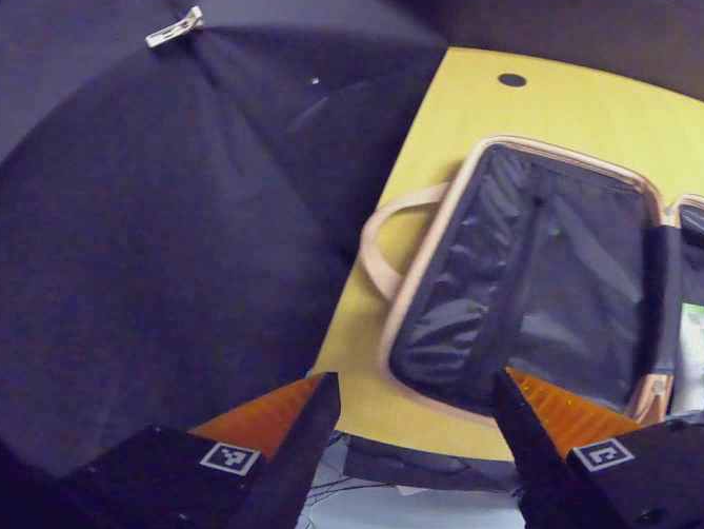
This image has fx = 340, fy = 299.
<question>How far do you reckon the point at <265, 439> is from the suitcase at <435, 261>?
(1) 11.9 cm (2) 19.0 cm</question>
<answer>2</answer>
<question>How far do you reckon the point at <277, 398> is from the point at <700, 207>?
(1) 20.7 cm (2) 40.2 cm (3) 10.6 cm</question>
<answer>2</answer>
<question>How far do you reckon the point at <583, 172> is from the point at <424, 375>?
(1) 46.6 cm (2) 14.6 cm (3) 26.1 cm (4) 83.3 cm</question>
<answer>3</answer>
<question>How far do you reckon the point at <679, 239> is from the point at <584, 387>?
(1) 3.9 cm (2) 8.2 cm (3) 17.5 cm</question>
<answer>3</answer>
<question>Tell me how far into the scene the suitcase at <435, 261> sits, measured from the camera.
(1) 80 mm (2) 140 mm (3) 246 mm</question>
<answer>3</answer>
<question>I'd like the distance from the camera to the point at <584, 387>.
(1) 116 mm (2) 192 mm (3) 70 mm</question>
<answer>2</answer>
